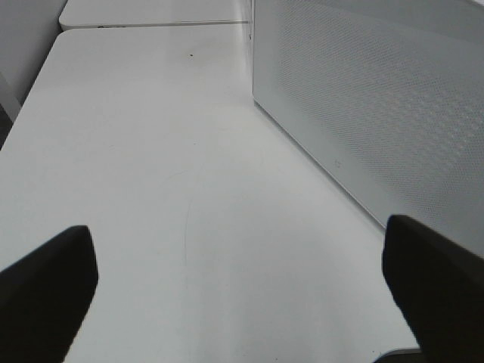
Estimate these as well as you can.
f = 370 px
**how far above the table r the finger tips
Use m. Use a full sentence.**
To bring its tips level with the table, the hand must descend 0.256 m.

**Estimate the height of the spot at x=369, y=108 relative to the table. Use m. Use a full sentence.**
Measured up from the table, the spot at x=369, y=108 is at 0.135 m.

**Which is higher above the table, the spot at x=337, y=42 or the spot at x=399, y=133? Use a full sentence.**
Of the spot at x=337, y=42 and the spot at x=399, y=133, the spot at x=337, y=42 is higher.

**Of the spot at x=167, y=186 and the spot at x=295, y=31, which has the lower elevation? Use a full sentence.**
Of the spot at x=167, y=186 and the spot at x=295, y=31, the spot at x=167, y=186 is lower.

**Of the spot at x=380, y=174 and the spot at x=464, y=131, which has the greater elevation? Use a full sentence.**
The one that's higher is the spot at x=464, y=131.

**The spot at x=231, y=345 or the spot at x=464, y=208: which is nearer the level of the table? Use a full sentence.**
The one that's lower is the spot at x=231, y=345.

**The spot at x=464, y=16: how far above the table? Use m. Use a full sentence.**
Relative to the table, the height of the spot at x=464, y=16 is 0.245 m.

